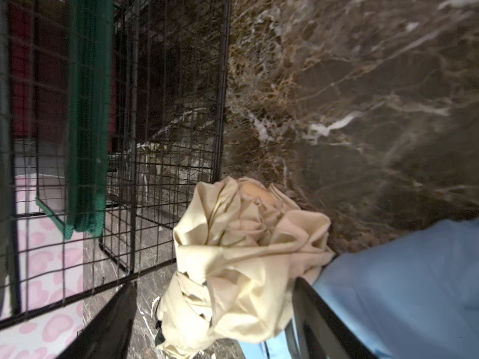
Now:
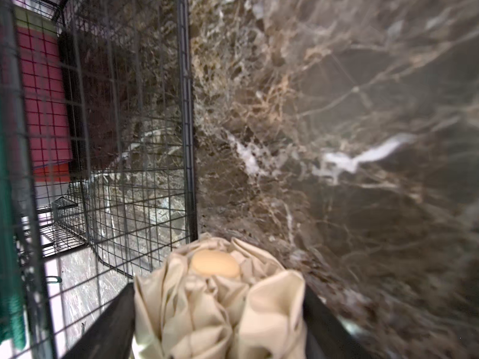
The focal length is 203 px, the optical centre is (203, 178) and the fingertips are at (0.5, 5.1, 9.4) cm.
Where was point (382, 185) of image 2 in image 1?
[342, 143]
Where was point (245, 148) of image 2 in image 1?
[260, 122]
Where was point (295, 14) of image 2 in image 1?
[301, 35]
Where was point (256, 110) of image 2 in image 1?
[270, 96]
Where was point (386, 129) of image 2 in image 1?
[347, 109]
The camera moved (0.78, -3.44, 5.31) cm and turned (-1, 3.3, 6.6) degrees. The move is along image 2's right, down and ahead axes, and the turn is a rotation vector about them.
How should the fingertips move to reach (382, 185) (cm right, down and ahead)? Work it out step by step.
Same point in image 1: (342, 143)
Lens distortion: small
Corrected for the turn = (342, 143) rotated by (1, -3.3, -6.6) degrees = (321, 126)
Parallax in x = 321 - 382 = -61 px
Pixels from centre = 321 - 203 = 118 px
Depth = (focal length * move right - pixels from centre * move ahead) / parallax = (203 * 0.78 - 118 * 5.31) / (-61) = (158.34 - 626.58) / (-61) = -468.24 / (-61) = 7.7 cm
Right of the camera = (x - centre x) * depth / focal length = (382 - 203) * 7.7 / 203 = 6.8 cm
Down from the camera = (y - centre y) * depth / focal length = (185 - 178) * 7.7 / 203 = 0.3 cm
From the fingertips = (right, down, depth) - fingertips = (6.8, 0.3, 7.7) - (0.5, 5.1, 9.4) = (6.3, -4.8, -1.7) cm
If I closed now, would that point be between the fingertips? no
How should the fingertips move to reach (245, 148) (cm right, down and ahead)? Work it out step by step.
Same point in image 1: (260, 122)
Lens distortion: small, but non-square pixels can throw off triangulation
Depth by eye ~ 11.4 cm
Right of the camera = (x - centre x) * depth / focal length = (245 - 203) * 11.4 / 203 = 2.4 cm
Down from the camera = (y - centre y) * depth / focal length = (148 - 178) * 11.4 / 203 = -1.7 cm
From the fingertips = (right, down, depth) - fingertips = (2.4, -1.7, 11.4) - (0.5, 5.1, 9.4) = (1.9, -6.8, 2.0) cm
If I closed now, would that point be between the fingertips? no
